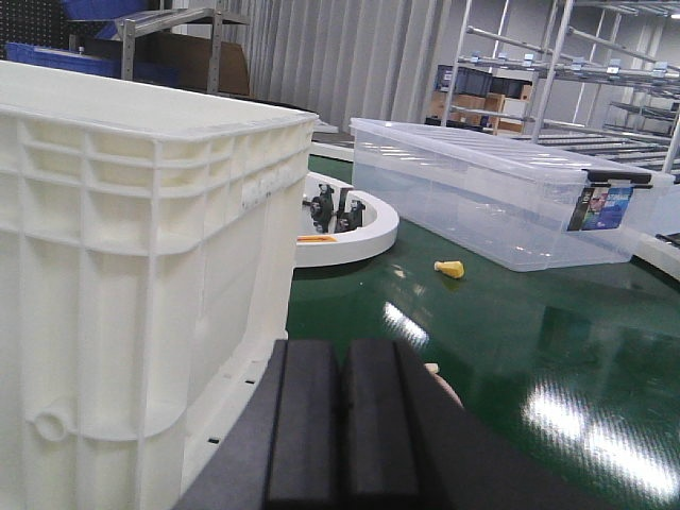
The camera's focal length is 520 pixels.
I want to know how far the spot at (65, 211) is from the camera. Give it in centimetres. 21.1 cm
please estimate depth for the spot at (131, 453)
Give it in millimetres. 247 mm
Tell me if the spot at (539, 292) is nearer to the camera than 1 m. yep
